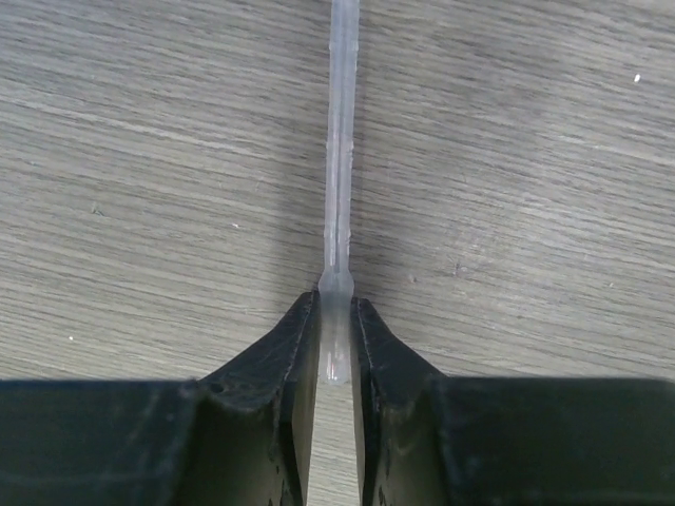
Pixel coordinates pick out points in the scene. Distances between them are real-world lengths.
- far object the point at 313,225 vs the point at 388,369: the point at 313,225
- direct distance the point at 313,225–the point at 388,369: 6.8 centimetres
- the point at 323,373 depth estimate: 16.0 centimetres
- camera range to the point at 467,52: 12.4 centimetres
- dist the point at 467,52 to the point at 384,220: 5.3 centimetres
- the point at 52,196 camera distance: 14.8 centimetres
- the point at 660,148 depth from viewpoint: 12.8 centimetres
